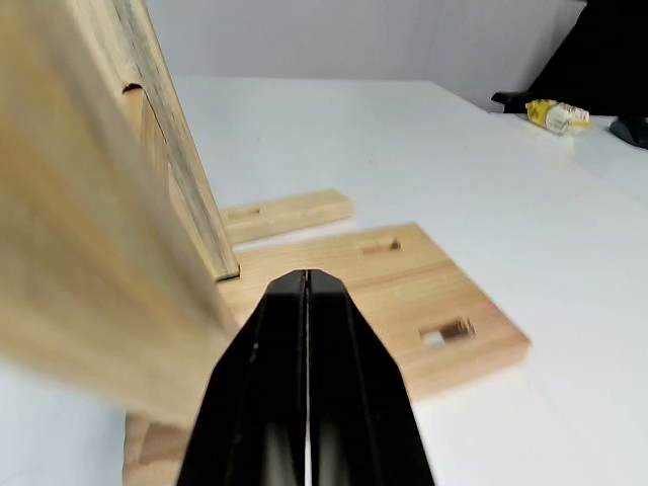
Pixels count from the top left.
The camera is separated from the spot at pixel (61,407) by 165 mm.
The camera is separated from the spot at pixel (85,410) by 165 mm.
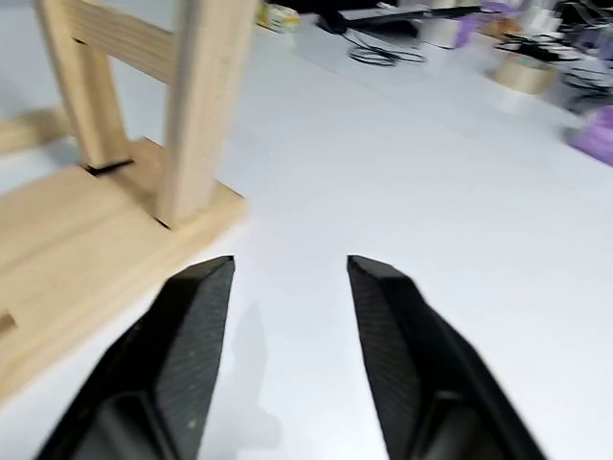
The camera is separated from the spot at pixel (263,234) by 251 mm.
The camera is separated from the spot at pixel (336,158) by 347 mm.
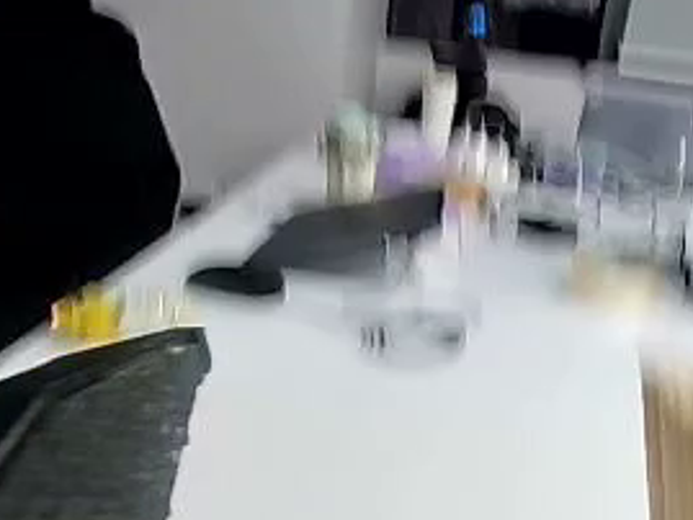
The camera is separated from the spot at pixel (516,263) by 1009 mm.
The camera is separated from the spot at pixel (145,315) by 650 mm.
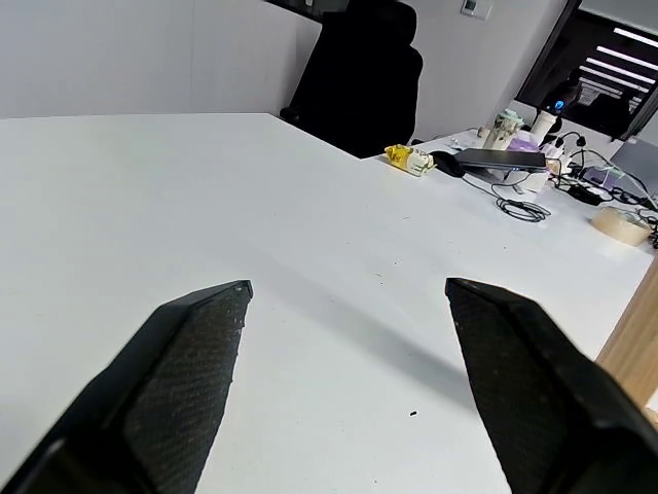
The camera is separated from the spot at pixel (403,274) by 323 mm.
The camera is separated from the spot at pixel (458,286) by 94 mm.
